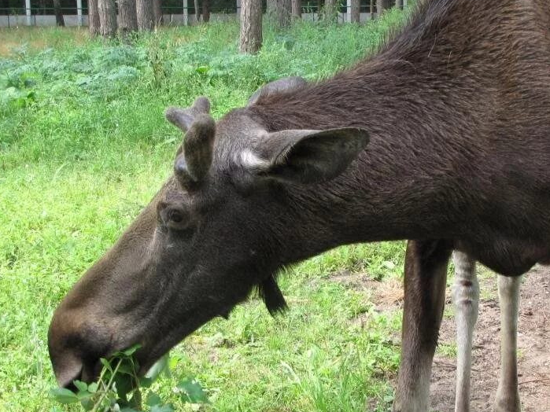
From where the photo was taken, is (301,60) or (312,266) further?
(301,60)

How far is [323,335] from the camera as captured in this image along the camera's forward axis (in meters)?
5.50

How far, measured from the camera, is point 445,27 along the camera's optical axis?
3.47 m

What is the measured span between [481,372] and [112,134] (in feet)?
21.4

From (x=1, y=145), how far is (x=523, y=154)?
849cm

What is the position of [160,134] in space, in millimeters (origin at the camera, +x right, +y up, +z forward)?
(-1427, 901, 10454)

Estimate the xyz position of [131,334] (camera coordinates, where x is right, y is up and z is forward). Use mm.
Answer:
(-505, -454, 2940)

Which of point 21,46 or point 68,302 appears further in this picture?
point 21,46

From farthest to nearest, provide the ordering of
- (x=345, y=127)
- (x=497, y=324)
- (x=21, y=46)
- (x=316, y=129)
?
(x=21, y=46), (x=497, y=324), (x=316, y=129), (x=345, y=127)

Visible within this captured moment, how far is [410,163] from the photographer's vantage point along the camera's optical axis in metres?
3.12

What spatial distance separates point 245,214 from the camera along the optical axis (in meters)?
2.96

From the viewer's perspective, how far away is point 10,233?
706 centimetres

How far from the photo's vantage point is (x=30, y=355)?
5071mm

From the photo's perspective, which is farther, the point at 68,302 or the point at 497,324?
the point at 497,324

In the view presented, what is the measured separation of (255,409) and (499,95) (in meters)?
2.27

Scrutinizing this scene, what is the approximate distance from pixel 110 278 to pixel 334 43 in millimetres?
12990

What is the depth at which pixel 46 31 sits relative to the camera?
30.4m

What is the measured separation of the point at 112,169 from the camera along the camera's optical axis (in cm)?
925

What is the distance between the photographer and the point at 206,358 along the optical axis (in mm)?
5241

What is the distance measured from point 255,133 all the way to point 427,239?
943mm

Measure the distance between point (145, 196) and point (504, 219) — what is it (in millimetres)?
5264

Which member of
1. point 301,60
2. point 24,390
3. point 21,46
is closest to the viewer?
point 24,390

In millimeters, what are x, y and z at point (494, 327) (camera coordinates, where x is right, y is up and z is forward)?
(1525, -844, 5730)
